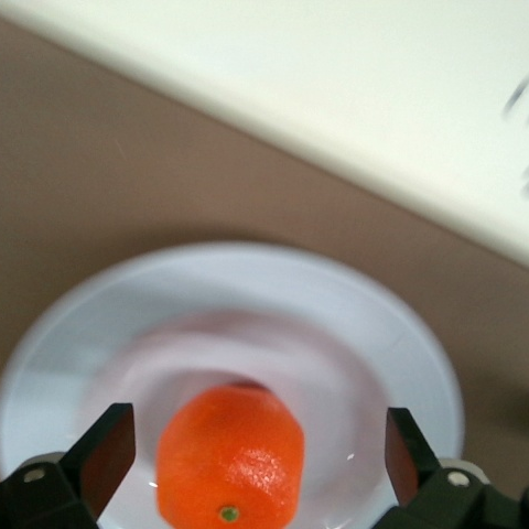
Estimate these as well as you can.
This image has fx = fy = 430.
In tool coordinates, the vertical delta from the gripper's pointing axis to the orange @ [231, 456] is 1.4 cm down.
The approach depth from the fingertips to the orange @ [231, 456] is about 0.7 cm.
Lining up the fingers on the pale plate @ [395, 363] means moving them 6.4 cm right and 1.1 cm up.
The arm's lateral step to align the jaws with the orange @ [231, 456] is 1.2 cm left.
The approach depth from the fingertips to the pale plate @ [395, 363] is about 5.1 cm.
